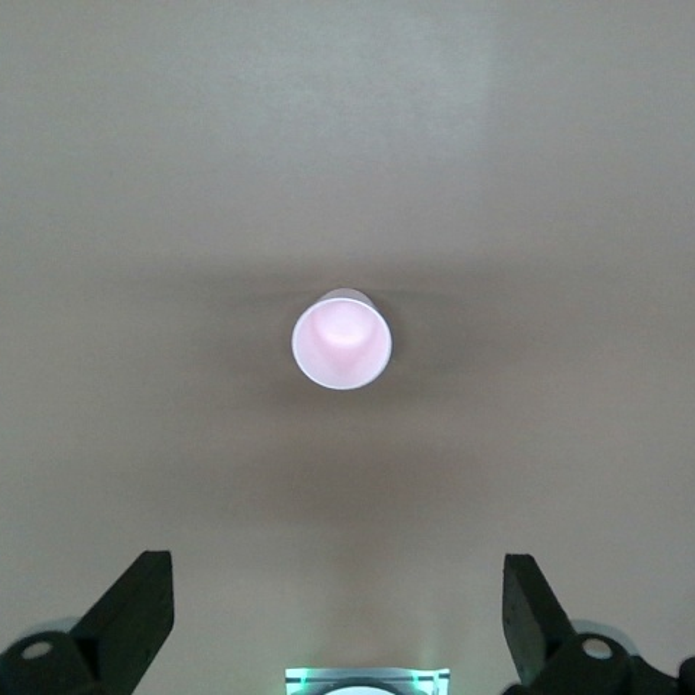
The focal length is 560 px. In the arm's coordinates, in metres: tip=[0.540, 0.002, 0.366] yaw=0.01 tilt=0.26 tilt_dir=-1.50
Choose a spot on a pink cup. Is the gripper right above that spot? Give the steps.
Pink cup: pixel (342, 340)
Where the gripper would land: (356, 292)
Gap right in the image ≈ -0.016 m
Gap up in the image ≈ -0.052 m
Image right, in the arm's axes = (cos(yaw), sin(yaw)) = (cos(0.01), sin(0.01)) = (1.000, 0.010)
Image up, in the arm's axes = (-sin(yaw), cos(yaw)) = (-0.010, 1.000)
Move = gap right × image right + gap up × image up = -0.016 × (1.000, 0.010) + (-0.052) × (-0.010, 1.000) = (-0.015, -0.052) m
Target = tip + move = (0.540, 0.002) + (-0.015, -0.052) = (0.525, -0.050) m
Length of the move = √((-0.015)² + (-0.052)²) = 0.054 m
Lined up (within 0.02 m)? 0.054 ≥ 0.02, so no
